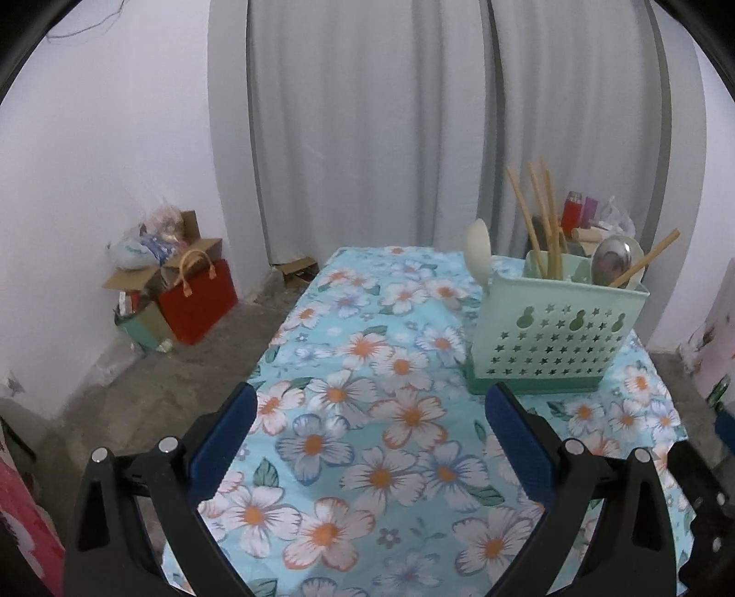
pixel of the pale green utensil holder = (556, 335)
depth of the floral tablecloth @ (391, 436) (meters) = 0.239
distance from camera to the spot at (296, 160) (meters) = 1.193
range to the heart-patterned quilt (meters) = no heart-patterned quilt in this image
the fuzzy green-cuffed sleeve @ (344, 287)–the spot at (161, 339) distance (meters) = no fuzzy green-cuffed sleeve in this image
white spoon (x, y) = (477, 248)
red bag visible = 1
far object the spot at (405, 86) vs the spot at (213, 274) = spot at (213, 274)
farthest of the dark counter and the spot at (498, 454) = no dark counter visible
